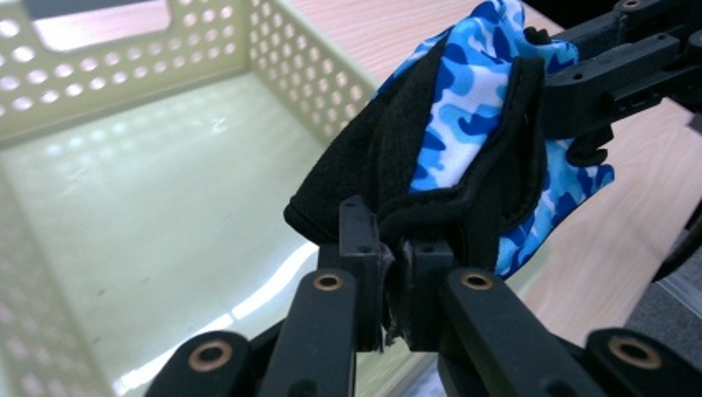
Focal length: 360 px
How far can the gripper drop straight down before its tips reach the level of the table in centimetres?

12.6cm

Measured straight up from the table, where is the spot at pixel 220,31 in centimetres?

3.8cm

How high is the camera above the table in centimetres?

21.9cm

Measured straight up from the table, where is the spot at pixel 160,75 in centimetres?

1.5cm

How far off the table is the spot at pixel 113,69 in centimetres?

2.9cm

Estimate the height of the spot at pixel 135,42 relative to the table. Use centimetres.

4.5cm

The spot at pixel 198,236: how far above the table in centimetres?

0.0cm

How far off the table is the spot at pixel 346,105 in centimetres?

5.5cm

